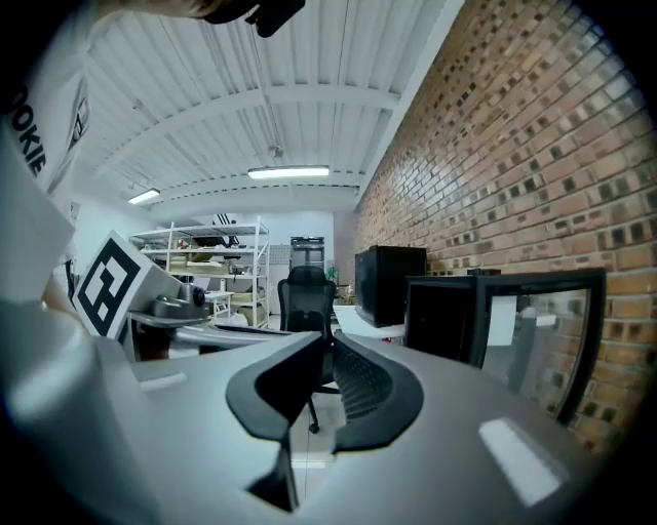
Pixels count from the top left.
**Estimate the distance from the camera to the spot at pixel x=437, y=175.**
2.5 feet.

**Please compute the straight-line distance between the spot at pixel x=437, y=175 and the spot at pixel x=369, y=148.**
5.2 feet.

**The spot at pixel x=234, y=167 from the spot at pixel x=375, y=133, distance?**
7.5 feet.

